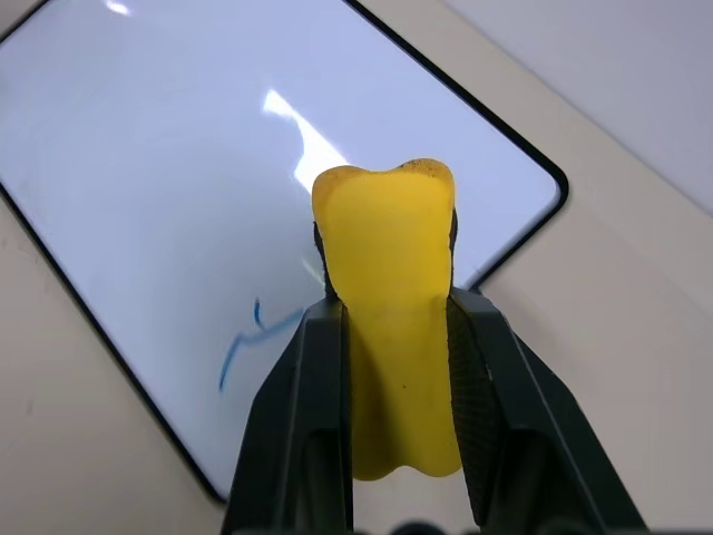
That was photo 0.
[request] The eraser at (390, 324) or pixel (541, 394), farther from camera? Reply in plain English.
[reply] The eraser at (390, 324) is farther.
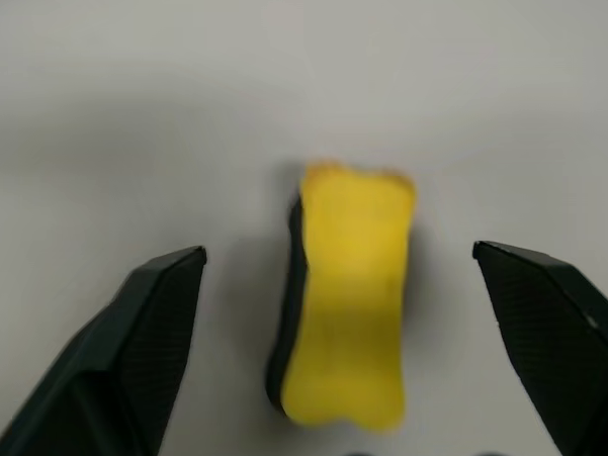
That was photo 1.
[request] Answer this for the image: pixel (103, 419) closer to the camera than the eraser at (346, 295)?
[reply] yes
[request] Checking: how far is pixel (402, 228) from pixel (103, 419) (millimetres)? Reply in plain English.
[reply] Looks like 97 mm.
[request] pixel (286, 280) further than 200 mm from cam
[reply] no
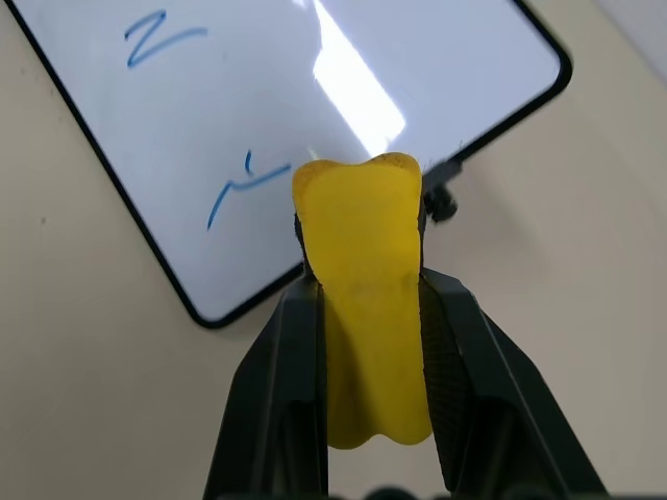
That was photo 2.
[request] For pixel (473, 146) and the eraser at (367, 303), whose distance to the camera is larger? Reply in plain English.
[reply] That's pixel (473, 146).
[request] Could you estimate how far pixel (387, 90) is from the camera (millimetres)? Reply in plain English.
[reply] 188 mm or so.
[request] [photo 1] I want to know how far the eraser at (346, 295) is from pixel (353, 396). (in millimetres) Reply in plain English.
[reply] Best guess: 28 mm.
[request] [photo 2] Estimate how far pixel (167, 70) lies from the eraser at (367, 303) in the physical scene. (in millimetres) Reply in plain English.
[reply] It's about 184 mm.
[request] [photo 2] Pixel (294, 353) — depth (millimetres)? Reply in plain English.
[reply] It's about 68 mm away.
